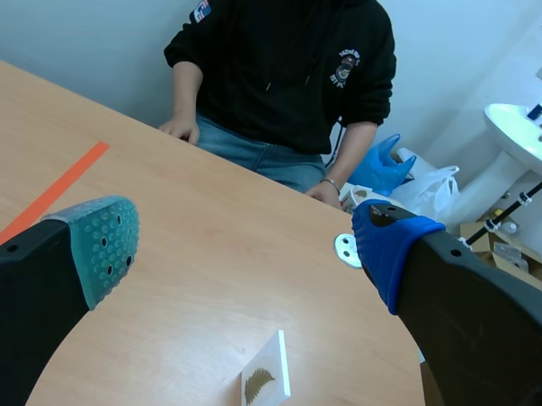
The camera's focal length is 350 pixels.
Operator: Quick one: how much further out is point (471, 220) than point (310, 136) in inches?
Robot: 41.2
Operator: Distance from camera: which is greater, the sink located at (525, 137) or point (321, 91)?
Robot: sink located at (525, 137)
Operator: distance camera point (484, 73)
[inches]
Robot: 74.8
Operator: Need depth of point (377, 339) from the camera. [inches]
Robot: 20.6
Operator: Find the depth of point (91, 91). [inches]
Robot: 42.2
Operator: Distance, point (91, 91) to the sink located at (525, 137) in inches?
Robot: 74.8
